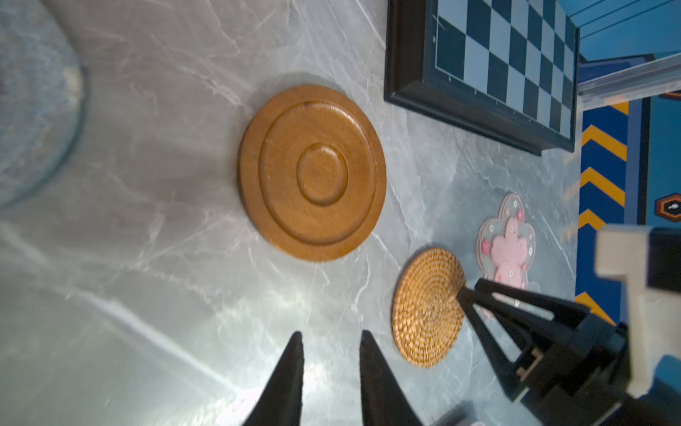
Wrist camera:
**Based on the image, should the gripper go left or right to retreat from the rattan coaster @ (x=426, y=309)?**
Left

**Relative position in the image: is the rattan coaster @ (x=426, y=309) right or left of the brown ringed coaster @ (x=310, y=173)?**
Right

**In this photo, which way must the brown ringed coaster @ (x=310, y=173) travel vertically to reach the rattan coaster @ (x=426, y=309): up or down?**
Down

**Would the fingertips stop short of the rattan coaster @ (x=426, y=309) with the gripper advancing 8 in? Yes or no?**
No

